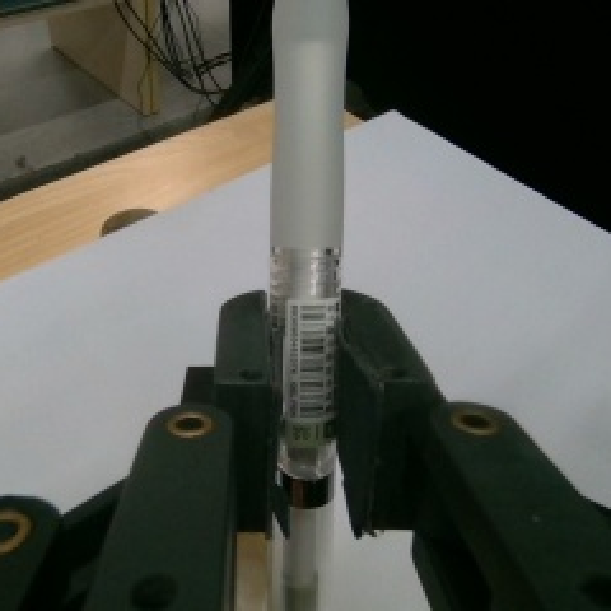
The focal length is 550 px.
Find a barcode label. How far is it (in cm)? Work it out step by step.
Pixel: (309, 350)
Endpoints: (310, 301), (310, 418)
Apparent size = 418 − 301 = 117 px
Physical size ≈ 2.0 cm
Distance = focal length × physical size / apparent size = 550 × 2.0 / 117 = 9.4 cm
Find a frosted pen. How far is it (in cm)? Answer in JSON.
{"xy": [319, 67], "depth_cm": 8.4}
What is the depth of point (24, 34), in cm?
197.0
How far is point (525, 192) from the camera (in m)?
0.413
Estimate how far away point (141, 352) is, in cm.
29.1
